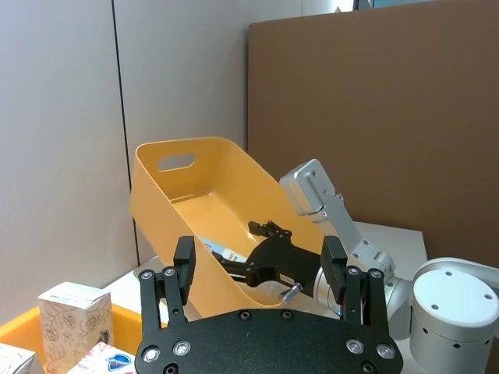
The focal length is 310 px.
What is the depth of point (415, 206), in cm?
74.3
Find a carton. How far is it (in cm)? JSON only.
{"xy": [74, 315], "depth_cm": 30.5}
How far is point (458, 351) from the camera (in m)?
0.235
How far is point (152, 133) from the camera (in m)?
0.570
